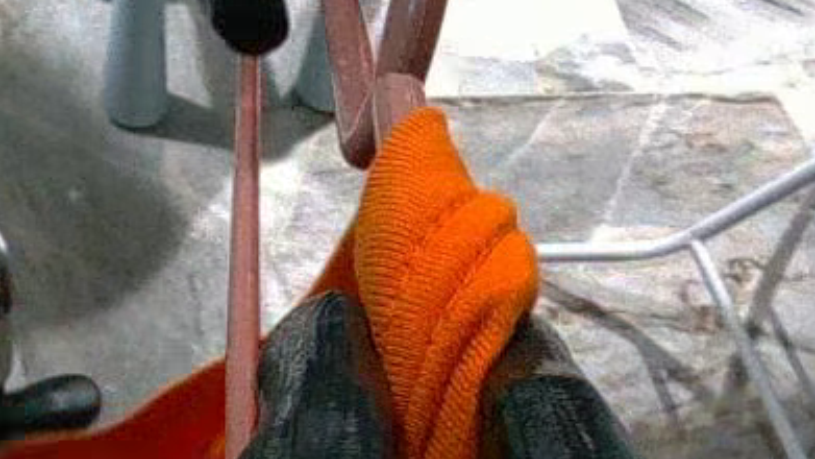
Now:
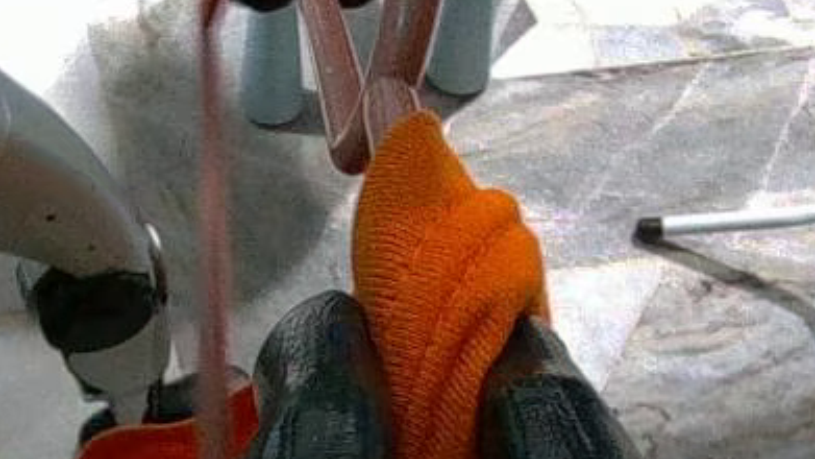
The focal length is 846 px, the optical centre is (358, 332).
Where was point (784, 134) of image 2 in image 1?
[626, 173]
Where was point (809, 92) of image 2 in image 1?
[649, 136]
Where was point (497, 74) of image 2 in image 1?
hidden
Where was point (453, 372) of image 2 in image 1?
moved
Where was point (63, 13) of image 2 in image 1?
out of view
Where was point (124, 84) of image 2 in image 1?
out of view
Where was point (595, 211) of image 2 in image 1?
hidden
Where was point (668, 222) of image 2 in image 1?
hidden
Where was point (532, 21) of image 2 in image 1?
hidden
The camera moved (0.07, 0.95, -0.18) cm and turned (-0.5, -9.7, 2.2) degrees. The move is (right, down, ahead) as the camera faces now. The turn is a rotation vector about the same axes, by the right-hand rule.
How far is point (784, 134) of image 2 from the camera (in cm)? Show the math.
Match in image 1: (626, 173)
Lens distortion: small
Without the rotation = (626, 173) rotated by (0.5, 9.7, -2.2) degrees = (788, 140)
Disparity in y = 140 - 134 = 6 px, too small to triangulate
Depth ≈ 112.5 cm
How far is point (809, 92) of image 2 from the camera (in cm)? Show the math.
Match in image 1: (649, 136)
Lens distortion: small
Without the rotation = (649, 136) rotated by (0.5, 9.7, -2.2) degrees = (813, 98)
Disparity in y = 98 - 92 = 6 px, too small to triangulate
Depth ≈ 115.6 cm
